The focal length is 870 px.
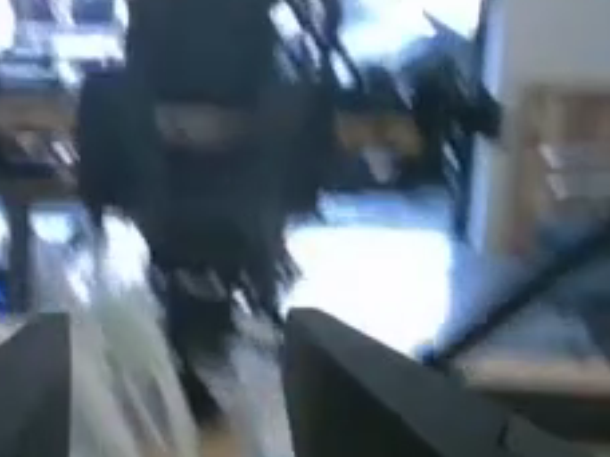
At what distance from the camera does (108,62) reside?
323mm

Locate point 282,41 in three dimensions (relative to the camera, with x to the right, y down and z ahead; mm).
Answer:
(-10, -73, 343)

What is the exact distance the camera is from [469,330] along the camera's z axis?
656 mm

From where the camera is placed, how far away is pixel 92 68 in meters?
0.317

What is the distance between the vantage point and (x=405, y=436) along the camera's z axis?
7.7 centimetres

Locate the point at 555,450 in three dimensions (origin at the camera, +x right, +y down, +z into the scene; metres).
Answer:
(0.019, 0.018, 0.075)

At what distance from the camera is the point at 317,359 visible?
3.76 inches

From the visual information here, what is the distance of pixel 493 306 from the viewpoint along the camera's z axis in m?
0.654

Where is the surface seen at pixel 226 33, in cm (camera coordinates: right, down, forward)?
(-3.1, -7.5, 33.5)

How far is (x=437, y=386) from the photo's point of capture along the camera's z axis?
0.287 feet

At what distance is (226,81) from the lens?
33.8 cm

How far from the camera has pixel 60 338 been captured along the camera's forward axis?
9.3cm
